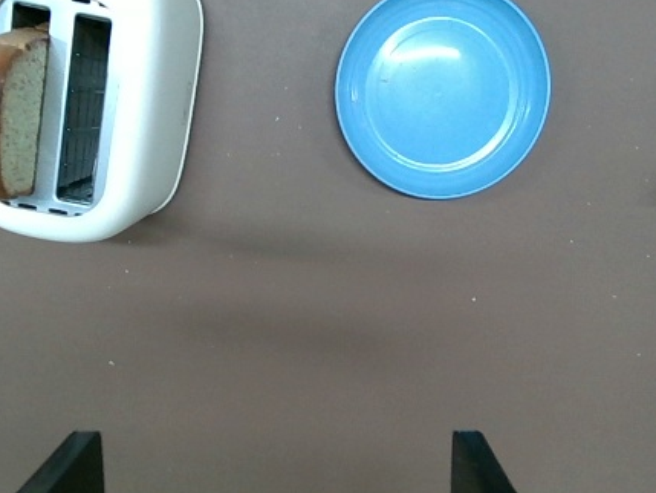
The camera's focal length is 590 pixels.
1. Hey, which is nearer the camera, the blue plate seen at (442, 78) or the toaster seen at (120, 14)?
the toaster
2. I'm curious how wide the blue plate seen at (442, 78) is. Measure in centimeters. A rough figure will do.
~20 cm
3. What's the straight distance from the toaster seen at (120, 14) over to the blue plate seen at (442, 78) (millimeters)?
~298 mm
